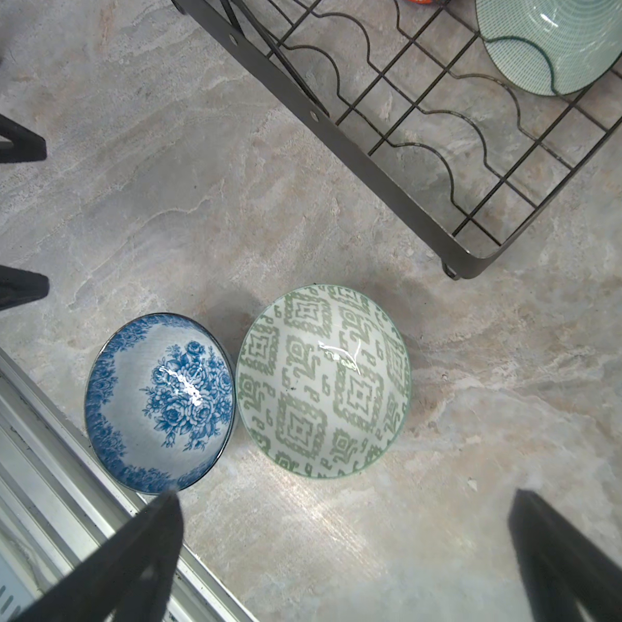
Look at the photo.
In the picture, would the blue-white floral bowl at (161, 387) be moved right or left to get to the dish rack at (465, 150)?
right
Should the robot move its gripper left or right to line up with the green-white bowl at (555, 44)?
right
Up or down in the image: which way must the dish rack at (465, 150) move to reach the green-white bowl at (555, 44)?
up
